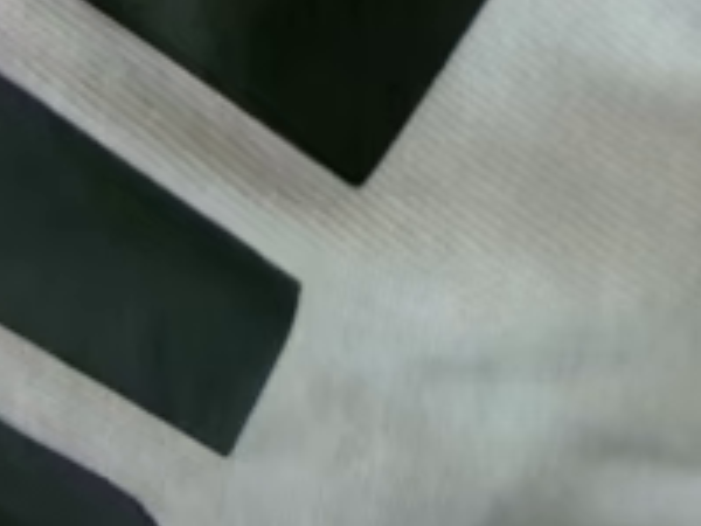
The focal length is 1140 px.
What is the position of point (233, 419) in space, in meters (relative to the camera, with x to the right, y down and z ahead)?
(-0.009, 0.012, 0.094)

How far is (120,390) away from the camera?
0.096m

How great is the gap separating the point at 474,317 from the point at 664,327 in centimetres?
1.4

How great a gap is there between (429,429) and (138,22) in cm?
3.7

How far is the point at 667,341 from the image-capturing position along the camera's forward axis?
0.265 ft

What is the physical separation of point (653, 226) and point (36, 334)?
0.162 ft

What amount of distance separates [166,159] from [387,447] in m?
0.028

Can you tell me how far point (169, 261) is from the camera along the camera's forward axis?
0.089m

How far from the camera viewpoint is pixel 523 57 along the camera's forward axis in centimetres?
7.9

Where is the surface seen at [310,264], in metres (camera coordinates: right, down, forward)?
(-0.003, 0.000, 0.086)

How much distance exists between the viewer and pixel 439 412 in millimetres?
89

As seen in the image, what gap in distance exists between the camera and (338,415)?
0.091 m

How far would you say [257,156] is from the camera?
84mm

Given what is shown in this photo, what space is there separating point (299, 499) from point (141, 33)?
39mm

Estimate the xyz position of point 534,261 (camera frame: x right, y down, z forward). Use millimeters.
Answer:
(13, 0, 81)

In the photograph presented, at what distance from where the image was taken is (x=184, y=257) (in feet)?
0.290

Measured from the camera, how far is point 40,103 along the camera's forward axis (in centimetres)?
8.6
